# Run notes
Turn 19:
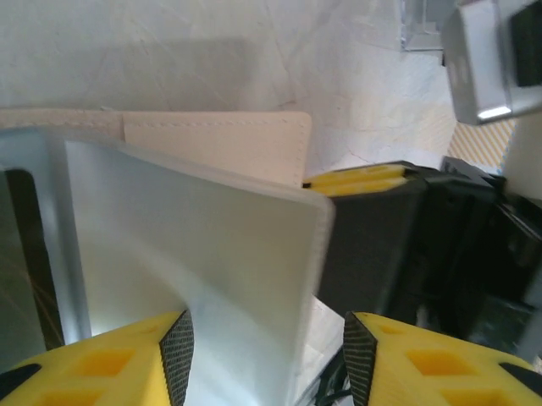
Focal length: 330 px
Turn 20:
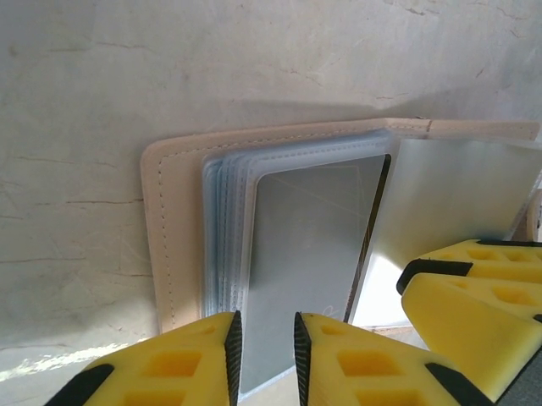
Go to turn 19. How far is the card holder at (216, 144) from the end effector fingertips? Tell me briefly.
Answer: Looks like 6.6 cm.
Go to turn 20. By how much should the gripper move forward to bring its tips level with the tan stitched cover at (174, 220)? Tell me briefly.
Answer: 1.1 cm in the pointing direction.
